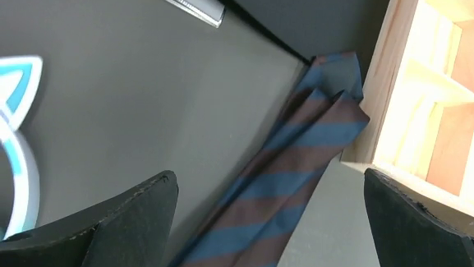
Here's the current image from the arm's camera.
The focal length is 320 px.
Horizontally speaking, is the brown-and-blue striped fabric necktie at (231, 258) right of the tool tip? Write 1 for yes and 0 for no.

0

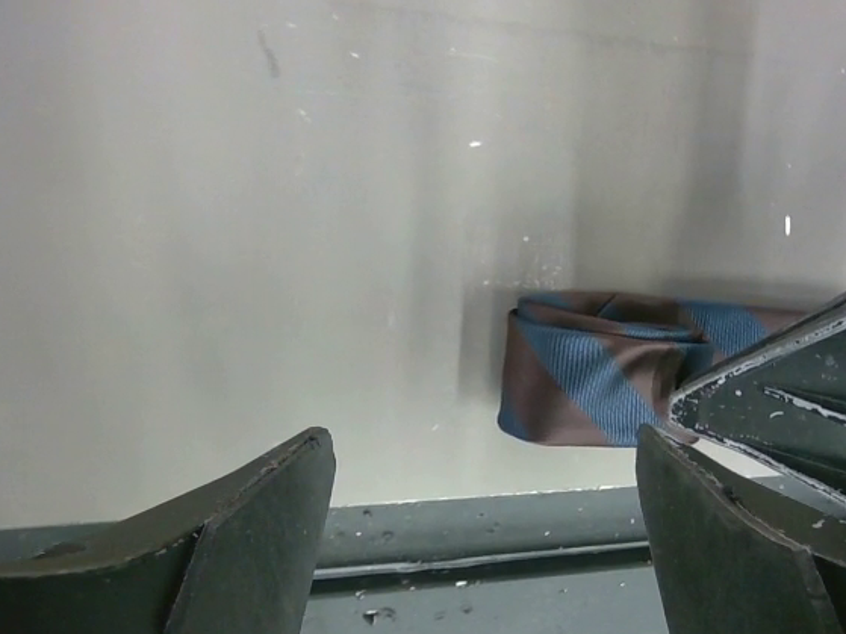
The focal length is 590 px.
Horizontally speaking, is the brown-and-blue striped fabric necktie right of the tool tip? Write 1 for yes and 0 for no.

1

